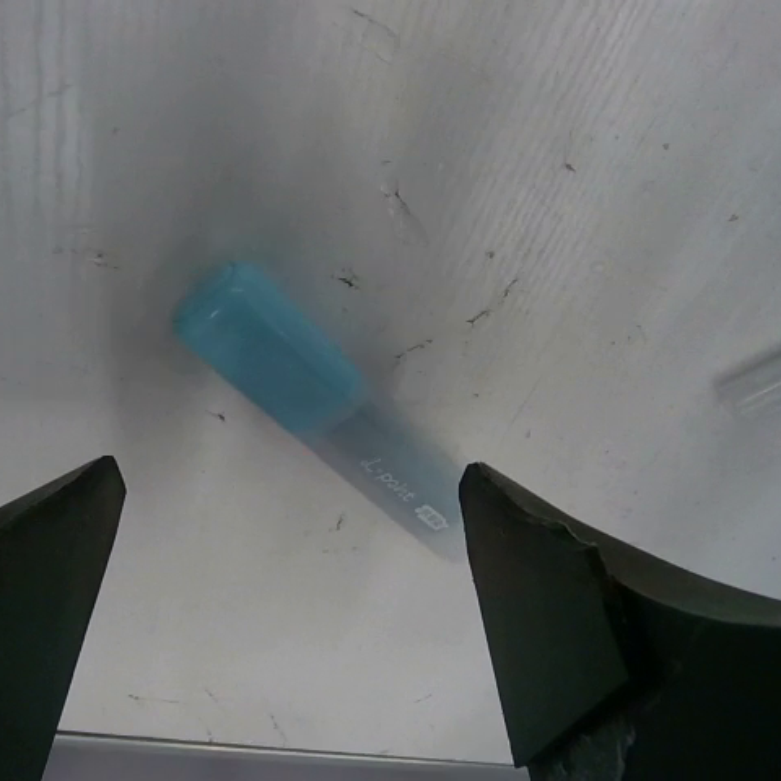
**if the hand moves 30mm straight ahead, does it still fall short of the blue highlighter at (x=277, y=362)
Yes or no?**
no

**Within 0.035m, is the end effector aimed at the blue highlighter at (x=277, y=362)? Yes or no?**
yes

